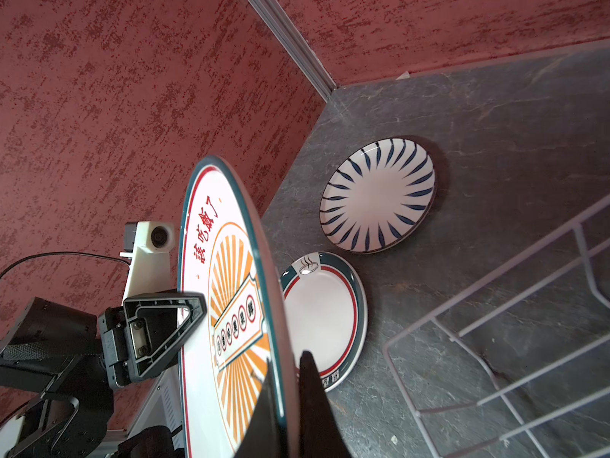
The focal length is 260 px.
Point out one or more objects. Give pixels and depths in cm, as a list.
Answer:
- green-rimmed plate (322, 318): 40.6 cm
- striped plate (378, 194): 43.8 cm

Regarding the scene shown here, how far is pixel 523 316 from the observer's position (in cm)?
27.4

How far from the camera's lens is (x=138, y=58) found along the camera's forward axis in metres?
0.459

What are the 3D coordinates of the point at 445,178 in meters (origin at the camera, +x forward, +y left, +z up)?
(0.383, -0.201, 0.069)

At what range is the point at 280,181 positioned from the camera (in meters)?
0.722

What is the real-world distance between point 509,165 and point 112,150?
64.7 centimetres

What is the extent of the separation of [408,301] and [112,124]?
22.92 inches

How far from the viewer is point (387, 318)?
1.166ft

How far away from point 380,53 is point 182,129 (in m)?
0.444

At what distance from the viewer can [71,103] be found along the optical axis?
420 mm

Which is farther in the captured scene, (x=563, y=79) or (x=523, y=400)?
(x=563, y=79)

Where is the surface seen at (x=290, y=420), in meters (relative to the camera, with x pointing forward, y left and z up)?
(0.064, 0.004, -0.044)

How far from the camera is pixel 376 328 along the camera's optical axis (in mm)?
359

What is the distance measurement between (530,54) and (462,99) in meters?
0.089

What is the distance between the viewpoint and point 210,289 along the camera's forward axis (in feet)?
0.612

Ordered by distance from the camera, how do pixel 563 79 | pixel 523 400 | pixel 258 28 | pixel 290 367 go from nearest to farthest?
pixel 290 367 < pixel 523 400 < pixel 563 79 < pixel 258 28

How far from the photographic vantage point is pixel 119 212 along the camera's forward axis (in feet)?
1.662

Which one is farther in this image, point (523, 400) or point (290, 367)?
point (523, 400)
